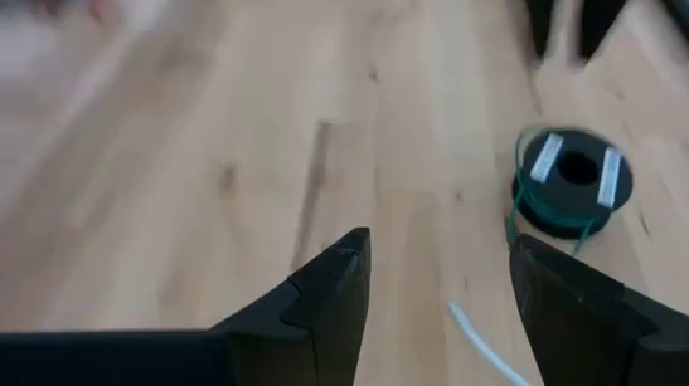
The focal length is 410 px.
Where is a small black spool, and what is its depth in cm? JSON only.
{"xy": [569, 189], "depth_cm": 24.8}
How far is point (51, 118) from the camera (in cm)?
27.9
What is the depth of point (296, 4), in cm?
39.1
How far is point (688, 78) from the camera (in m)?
0.388
